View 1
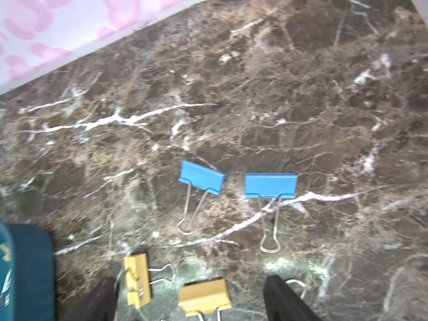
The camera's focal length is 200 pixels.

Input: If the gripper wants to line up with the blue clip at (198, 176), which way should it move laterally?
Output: Right.
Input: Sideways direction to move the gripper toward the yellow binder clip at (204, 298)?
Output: Right.
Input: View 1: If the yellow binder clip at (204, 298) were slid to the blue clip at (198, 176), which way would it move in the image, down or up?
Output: Up.
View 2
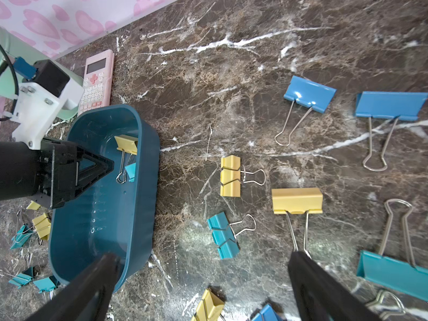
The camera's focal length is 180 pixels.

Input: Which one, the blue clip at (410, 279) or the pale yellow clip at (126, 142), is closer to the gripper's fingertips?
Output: The blue clip.
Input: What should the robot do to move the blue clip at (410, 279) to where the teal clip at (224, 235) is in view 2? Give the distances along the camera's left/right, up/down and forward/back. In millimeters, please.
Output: Left 161mm, up 13mm, forward 61mm.
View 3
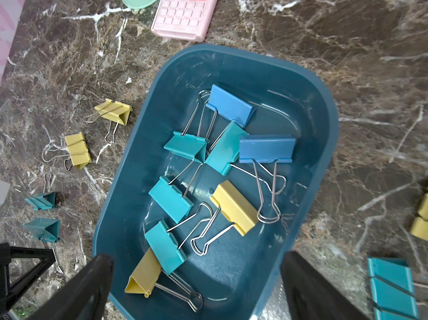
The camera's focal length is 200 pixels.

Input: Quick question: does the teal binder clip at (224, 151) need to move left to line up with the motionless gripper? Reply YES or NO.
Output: YES.
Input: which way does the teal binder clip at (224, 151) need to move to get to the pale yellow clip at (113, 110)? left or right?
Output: Left.
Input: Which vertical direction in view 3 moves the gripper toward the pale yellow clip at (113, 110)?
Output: Up.
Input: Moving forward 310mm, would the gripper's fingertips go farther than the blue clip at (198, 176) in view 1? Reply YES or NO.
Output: YES.
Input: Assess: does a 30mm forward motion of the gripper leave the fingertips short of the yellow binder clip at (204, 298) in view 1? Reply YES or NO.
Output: YES.
